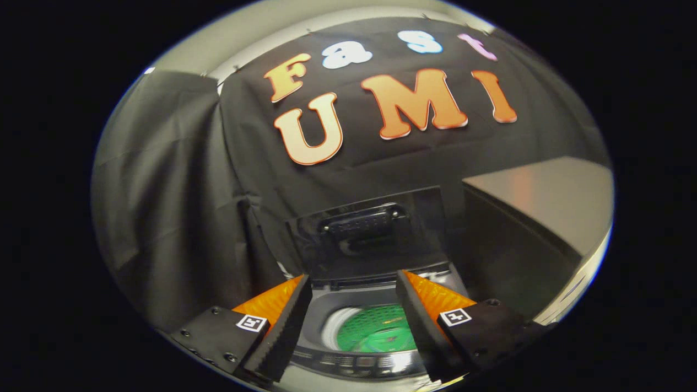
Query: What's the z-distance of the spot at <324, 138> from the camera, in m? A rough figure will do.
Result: 0.72 m
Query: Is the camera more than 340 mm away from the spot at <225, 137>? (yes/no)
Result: yes
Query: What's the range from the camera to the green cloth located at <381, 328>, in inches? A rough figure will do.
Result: 14 in
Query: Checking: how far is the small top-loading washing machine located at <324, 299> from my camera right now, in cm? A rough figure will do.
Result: 39 cm
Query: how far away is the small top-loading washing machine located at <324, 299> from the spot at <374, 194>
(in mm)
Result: 486 mm
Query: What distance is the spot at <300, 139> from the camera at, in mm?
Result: 748 mm
